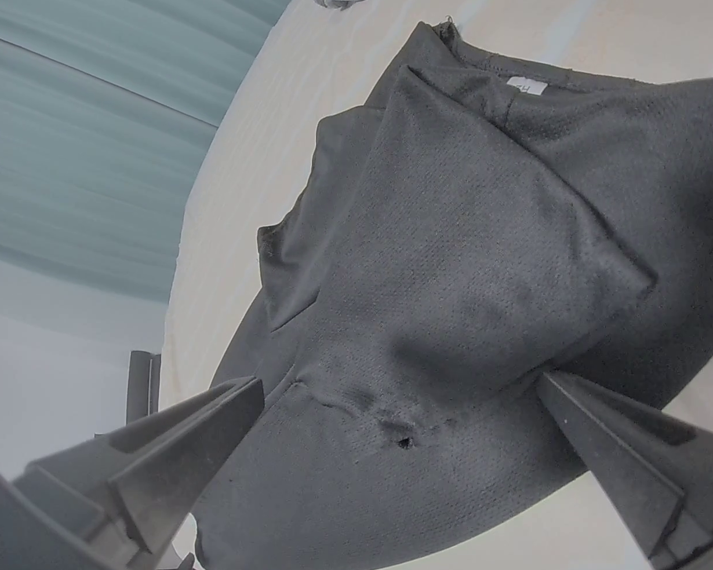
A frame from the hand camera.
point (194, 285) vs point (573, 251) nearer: point (573, 251)
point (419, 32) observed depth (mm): 136
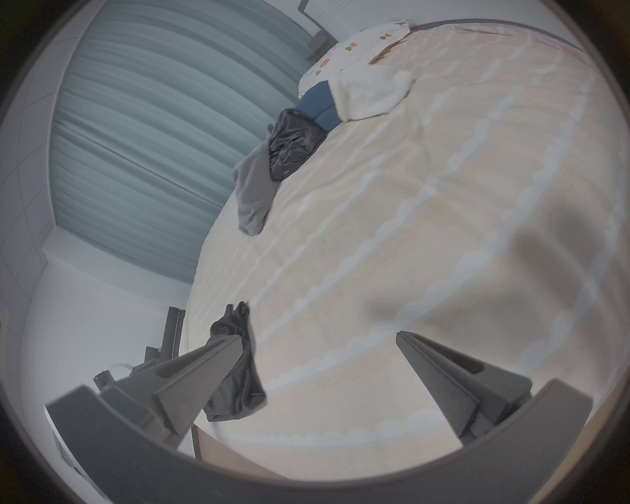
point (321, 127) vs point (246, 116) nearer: point (321, 127)
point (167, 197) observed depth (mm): 1341
